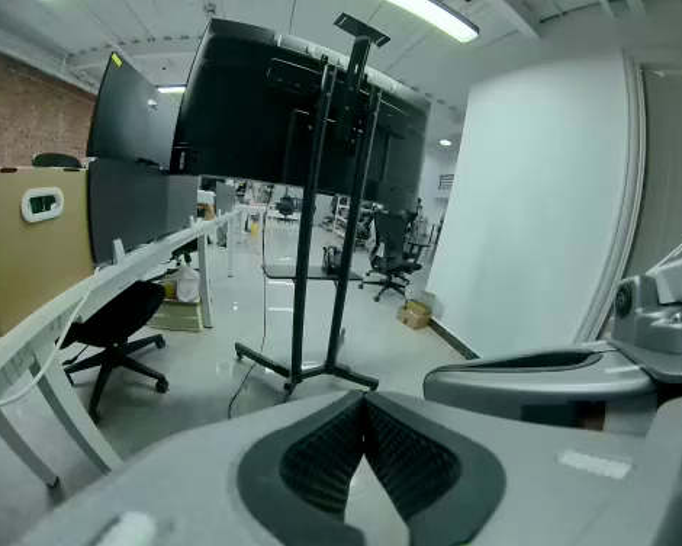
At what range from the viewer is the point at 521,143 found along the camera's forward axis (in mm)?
1148

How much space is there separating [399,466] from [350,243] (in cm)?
89.5

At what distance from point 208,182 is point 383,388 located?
1777 mm

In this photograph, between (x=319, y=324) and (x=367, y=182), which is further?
(x=319, y=324)

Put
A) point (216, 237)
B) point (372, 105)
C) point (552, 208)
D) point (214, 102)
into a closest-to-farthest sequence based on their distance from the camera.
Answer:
1. point (214, 102)
2. point (372, 105)
3. point (552, 208)
4. point (216, 237)

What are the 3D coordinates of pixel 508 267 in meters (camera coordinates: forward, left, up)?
(1.267, -1.146, 0.047)

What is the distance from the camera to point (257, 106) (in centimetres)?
69.8

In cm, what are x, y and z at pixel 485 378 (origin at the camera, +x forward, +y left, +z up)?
(7.5, -6.0, -4.4)

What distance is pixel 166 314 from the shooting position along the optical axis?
126.8 centimetres

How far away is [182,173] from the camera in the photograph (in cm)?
66.4

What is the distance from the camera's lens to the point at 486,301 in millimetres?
1418

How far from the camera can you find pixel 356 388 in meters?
1.125

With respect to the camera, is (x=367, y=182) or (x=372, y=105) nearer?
(x=372, y=105)

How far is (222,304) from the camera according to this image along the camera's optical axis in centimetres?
179.1

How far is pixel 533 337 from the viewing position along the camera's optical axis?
1.046m

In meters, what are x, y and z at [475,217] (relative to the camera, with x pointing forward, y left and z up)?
(1.566, -1.075, 0.466)

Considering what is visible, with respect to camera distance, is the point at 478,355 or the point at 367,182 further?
the point at 478,355

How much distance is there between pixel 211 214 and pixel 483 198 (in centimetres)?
195.2

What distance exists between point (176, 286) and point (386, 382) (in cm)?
146.7

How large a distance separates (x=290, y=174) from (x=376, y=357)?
122.9 centimetres

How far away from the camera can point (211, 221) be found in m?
1.297

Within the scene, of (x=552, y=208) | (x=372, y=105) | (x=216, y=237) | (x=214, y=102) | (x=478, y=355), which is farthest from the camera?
(x=216, y=237)

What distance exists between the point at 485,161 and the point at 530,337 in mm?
1378
